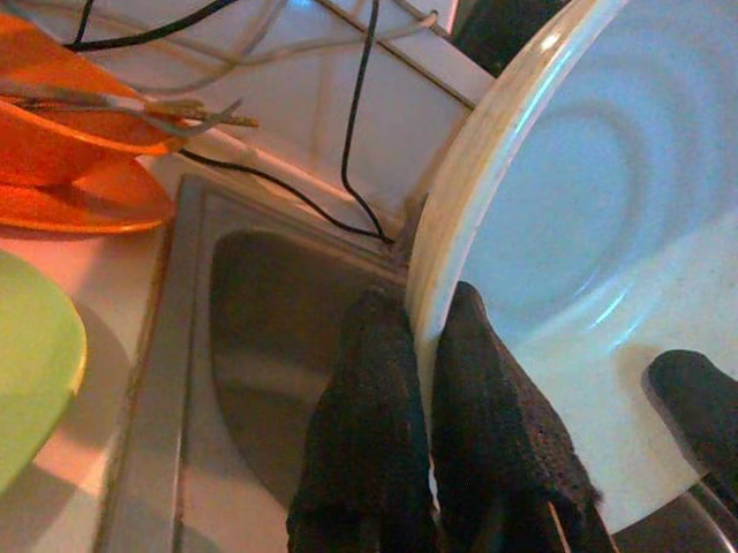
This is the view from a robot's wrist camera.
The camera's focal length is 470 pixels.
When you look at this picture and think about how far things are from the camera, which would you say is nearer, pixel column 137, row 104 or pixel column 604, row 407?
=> Pixel column 604, row 407
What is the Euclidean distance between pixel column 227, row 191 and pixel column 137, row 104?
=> 14.6 cm
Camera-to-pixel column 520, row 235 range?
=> 13.5 cm
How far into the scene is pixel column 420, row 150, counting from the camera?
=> 54.1 cm
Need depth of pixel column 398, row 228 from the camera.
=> 58.3 cm
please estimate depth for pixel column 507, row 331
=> 14.8 cm
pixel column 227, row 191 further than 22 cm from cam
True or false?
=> True
